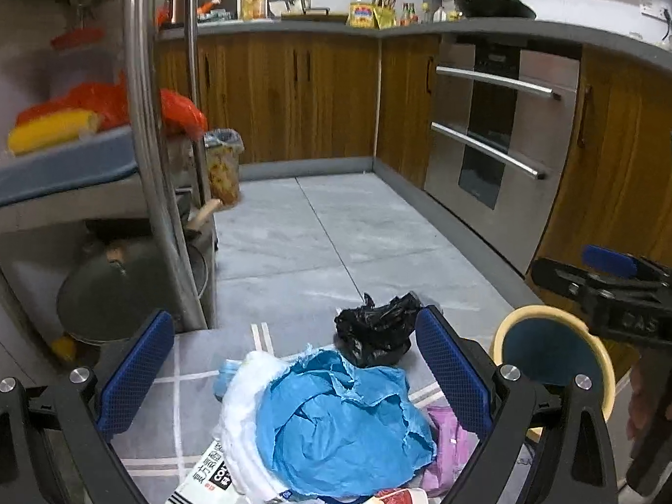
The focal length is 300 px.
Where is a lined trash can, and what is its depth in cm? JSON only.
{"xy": [224, 168], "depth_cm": 116.2}
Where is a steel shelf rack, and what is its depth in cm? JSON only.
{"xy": [146, 153], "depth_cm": 28.3}
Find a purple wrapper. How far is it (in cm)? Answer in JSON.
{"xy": [447, 455], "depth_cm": 20.2}
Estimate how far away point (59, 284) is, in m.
0.566
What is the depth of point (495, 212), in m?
0.766
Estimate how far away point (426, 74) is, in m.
0.983
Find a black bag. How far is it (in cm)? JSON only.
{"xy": [374, 328], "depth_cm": 33.2}
